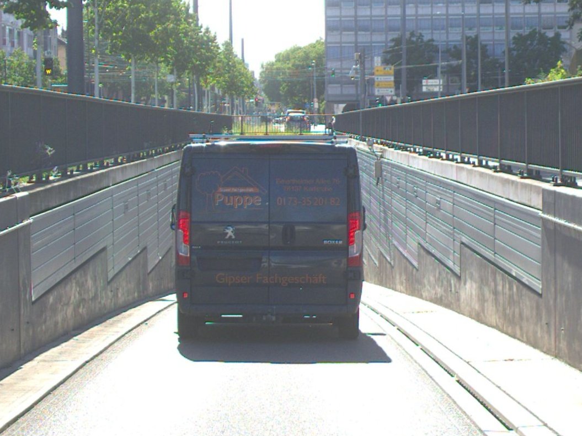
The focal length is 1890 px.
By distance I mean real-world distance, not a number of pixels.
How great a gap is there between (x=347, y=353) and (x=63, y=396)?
5.33 metres

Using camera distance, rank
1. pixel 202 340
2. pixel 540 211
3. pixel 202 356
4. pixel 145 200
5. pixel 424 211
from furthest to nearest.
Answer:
pixel 424 211
pixel 145 200
pixel 202 340
pixel 540 211
pixel 202 356

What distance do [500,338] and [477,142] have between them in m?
7.97

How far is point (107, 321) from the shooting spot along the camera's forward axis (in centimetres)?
2350

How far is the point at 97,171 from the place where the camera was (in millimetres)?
24841

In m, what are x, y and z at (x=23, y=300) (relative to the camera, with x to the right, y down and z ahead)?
(-2.30, 0.71, 16.27)

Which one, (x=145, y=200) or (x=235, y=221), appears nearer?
(x=235, y=221)

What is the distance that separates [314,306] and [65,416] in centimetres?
709

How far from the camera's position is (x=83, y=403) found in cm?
1386

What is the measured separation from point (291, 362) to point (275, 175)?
284 cm

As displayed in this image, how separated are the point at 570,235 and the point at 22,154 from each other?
5216mm

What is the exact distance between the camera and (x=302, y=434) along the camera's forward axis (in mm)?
12043

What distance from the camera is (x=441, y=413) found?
13256mm

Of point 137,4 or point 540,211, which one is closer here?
point 540,211

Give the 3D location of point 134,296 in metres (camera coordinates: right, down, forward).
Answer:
(-2.28, 1.14, 27.51)

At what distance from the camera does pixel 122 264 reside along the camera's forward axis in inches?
1008

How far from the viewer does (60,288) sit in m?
18.8

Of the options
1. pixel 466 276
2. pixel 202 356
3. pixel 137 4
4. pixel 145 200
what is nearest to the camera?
pixel 202 356

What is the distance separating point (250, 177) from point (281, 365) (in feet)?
10.1

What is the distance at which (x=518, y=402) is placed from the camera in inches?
545

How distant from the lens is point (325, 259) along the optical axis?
19715 mm

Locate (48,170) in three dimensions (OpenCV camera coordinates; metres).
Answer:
(-2.55, -0.50, 19.88)

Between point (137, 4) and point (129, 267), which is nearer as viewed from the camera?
point (129, 267)
